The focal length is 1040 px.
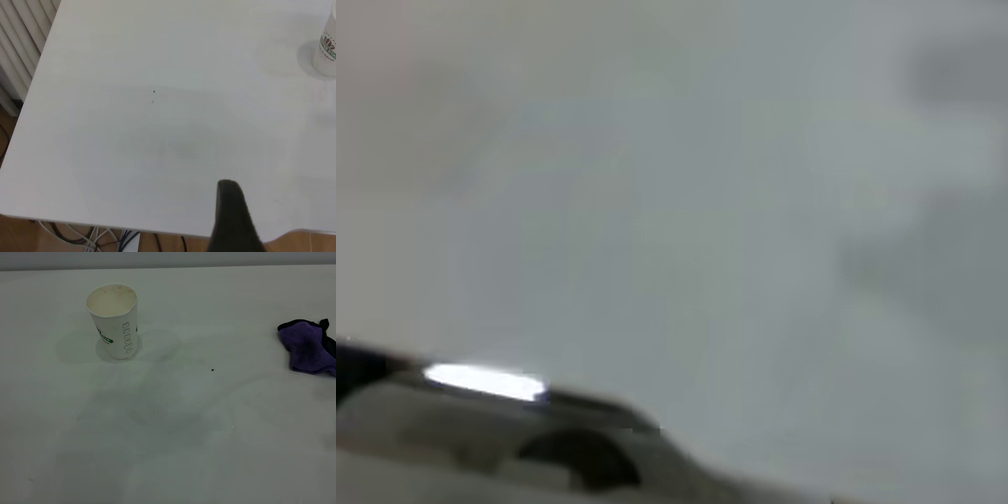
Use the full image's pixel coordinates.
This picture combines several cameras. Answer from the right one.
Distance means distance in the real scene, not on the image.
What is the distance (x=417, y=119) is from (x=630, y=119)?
100 mm

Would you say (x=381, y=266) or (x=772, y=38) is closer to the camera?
(x=772, y=38)

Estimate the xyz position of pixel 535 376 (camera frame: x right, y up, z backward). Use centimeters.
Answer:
(-6.5, -6.0, -50.2)

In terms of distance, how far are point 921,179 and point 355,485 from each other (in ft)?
1.33

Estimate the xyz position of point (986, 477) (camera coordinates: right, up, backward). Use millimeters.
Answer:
(144, -104, -469)

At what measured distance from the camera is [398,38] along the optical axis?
491 millimetres

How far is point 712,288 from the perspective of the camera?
480 mm

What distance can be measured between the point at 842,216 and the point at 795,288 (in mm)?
39

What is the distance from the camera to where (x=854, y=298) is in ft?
1.54

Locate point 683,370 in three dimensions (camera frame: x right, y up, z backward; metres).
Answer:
(0.005, -0.056, -0.488)

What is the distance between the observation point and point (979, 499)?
0.47 meters

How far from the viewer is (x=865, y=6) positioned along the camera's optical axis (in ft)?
1.48

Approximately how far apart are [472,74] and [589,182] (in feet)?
0.23

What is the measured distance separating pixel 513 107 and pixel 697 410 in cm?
16.4

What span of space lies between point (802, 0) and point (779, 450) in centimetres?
20.4

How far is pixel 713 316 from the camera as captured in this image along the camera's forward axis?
18.97 inches

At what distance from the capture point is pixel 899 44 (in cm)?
45.1

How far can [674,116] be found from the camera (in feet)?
1.55

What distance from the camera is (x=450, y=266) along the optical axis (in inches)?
19.73

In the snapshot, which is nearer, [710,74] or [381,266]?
[710,74]
